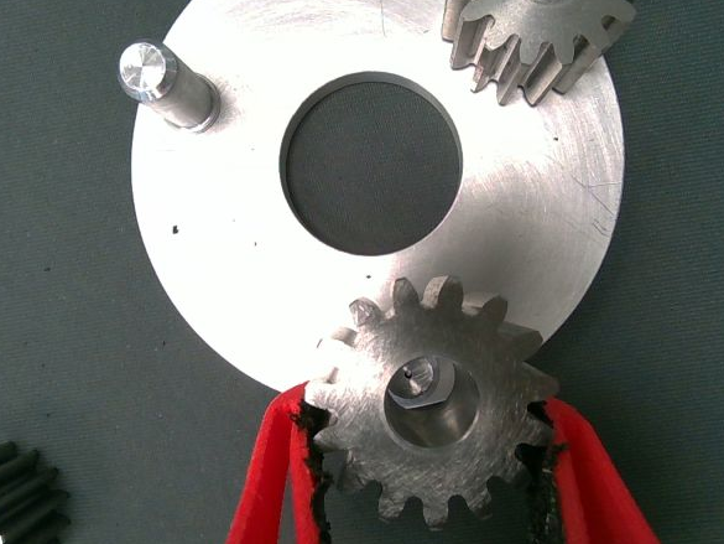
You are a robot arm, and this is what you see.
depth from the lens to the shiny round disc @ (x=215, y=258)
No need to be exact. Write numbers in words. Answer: fourteen centimetres
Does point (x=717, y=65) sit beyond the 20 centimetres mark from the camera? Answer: no
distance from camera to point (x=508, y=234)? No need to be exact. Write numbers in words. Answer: thirteen centimetres
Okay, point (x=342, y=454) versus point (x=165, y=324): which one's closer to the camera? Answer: point (x=342, y=454)
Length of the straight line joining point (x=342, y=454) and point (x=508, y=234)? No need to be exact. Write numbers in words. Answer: eight centimetres
